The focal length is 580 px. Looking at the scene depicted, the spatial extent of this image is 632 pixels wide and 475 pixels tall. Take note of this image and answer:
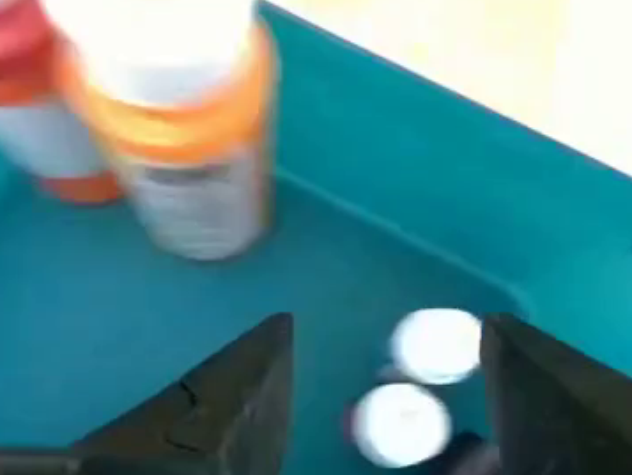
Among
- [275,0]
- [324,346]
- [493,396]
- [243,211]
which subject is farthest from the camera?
[275,0]

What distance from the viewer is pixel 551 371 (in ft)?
0.26

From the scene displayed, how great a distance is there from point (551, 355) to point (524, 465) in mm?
17

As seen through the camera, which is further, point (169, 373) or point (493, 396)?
point (169, 373)

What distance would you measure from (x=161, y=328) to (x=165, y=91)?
89 mm

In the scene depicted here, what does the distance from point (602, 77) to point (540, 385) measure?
0.17 m

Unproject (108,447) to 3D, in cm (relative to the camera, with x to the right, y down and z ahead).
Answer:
(-2.1, 2.1, 5.7)

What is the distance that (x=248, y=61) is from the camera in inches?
3.89

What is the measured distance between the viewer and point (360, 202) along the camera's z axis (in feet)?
0.57

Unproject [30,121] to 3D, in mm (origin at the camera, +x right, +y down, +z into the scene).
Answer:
(-61, -25, 123)

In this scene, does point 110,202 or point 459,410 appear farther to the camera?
point 110,202

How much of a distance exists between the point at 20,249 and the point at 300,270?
8.1cm

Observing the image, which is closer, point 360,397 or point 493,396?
point 493,396

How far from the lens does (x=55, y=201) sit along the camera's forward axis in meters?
0.17

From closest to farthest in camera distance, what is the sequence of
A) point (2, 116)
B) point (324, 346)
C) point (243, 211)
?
1. point (2, 116)
2. point (243, 211)
3. point (324, 346)

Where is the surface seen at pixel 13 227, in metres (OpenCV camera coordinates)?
(-0.088, -0.003, 0.167)

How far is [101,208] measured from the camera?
172 mm

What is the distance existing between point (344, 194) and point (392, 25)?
0.231 feet

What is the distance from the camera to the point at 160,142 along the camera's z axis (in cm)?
10.0

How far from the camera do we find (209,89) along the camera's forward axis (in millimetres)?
94

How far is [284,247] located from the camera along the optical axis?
174 mm

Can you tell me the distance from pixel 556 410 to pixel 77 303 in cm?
13.5

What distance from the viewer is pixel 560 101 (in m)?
0.20
